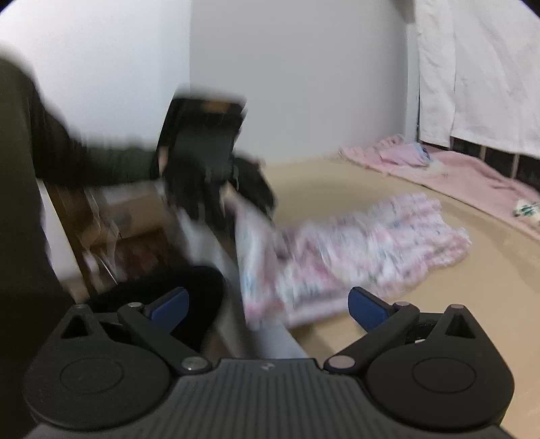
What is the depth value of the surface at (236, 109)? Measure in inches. 10.8
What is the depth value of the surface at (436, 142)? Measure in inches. 26.6
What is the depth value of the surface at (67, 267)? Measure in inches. 40.4
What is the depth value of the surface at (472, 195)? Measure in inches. 18.5
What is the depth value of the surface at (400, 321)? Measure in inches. 3.0
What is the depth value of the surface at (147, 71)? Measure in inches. 33.1
